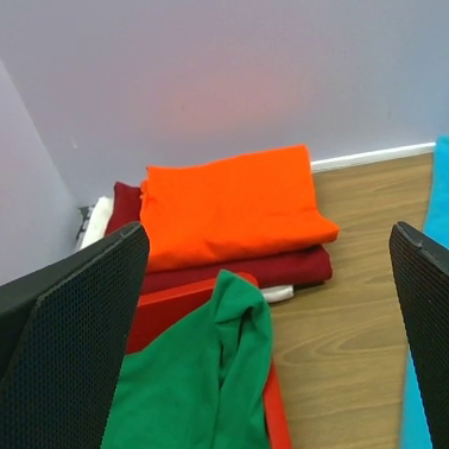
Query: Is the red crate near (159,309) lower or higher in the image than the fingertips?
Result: lower
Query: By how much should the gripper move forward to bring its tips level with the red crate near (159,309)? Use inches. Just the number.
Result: 4.2
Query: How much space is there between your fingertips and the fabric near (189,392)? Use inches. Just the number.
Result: 12.0
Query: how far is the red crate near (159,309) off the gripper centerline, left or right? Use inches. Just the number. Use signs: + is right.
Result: -4.5
